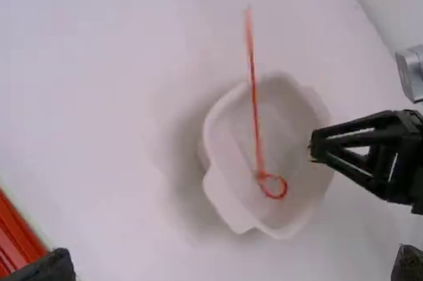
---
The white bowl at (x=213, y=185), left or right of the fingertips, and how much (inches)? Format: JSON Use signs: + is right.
{"right_in": -0.6}
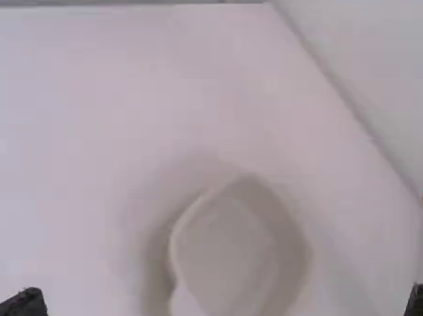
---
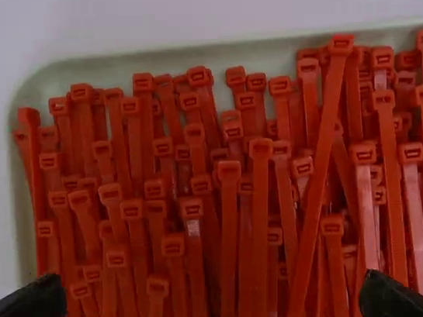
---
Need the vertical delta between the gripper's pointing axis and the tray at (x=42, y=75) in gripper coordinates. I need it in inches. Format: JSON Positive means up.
{"up_in": 2.1}
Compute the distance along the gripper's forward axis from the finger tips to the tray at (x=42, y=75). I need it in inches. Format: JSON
{"value_in": 3.2}
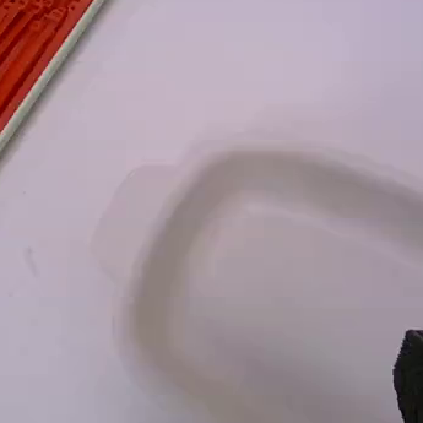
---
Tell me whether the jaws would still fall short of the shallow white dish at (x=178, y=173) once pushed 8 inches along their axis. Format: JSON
{"value": false}
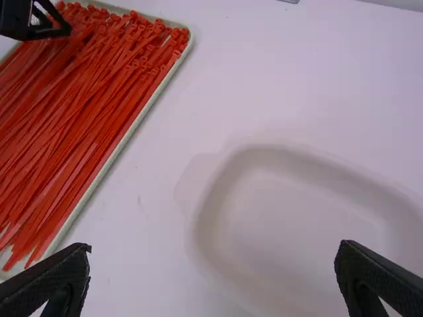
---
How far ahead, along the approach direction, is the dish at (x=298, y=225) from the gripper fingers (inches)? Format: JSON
{"value_in": 5.0}
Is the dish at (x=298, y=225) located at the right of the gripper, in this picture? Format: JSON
{"value": true}
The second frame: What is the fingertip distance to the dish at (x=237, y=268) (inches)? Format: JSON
{"value_in": 11.8}
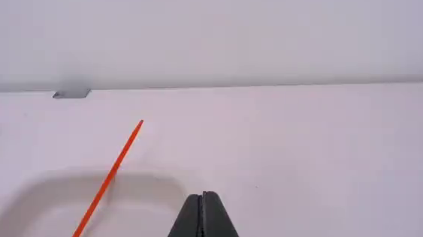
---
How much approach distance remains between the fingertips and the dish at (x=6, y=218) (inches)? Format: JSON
{"value_in": 5.3}
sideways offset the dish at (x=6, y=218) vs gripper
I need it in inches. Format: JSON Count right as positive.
{"right_in": -7.5}
